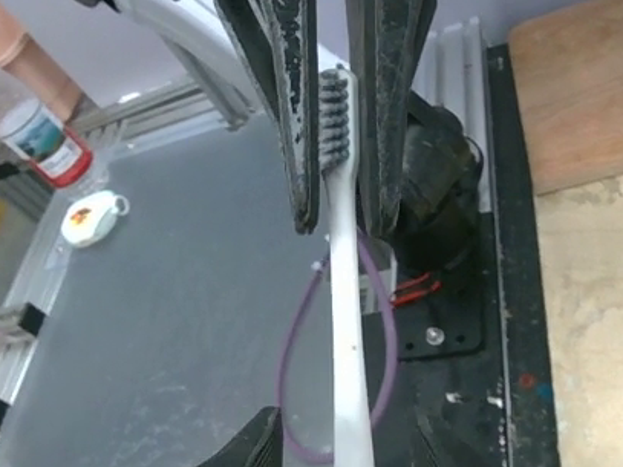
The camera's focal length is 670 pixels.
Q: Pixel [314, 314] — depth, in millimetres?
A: About 569 millimetres.
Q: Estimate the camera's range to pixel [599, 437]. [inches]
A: About 15.8 inches.
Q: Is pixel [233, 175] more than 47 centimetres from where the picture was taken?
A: Yes.
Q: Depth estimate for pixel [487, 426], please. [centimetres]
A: About 44.2 centimetres.
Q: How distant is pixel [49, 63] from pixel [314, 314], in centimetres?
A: About 73.1 centimetres.
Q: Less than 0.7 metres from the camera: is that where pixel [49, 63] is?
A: No.
